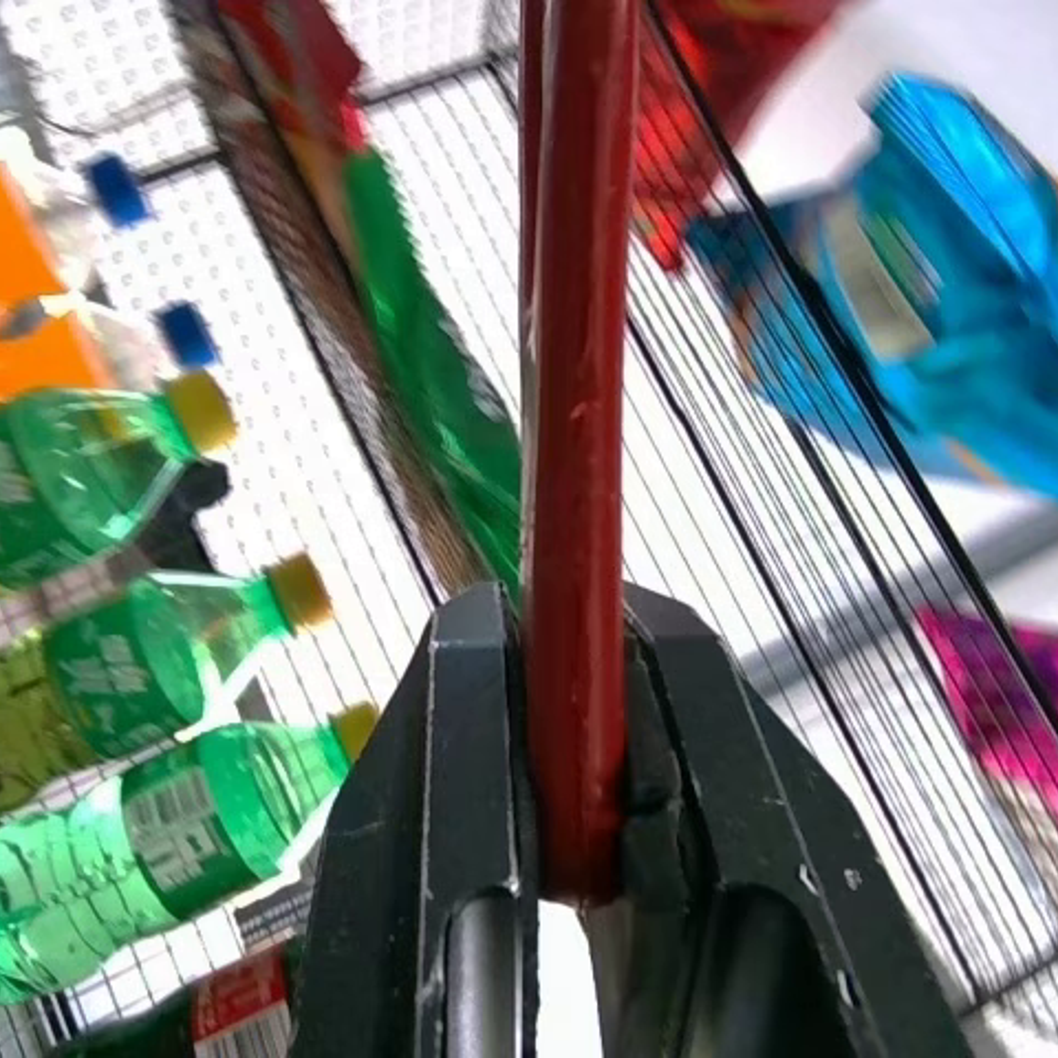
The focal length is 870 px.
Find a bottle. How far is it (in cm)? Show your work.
Location: (184, 832)
Endpoints: (129, 770), (205, 909)
Size in the image = sqrt((205 - 129)^2 + (909 - 770)^2) = 158 px
True size ≈ 5.4 cm
Depth = focal length * true size / size in the image = 870 * 5.4 / 158 = 29.7 cm
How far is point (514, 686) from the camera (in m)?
0.08
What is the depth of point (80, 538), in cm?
28.6
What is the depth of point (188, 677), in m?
0.31
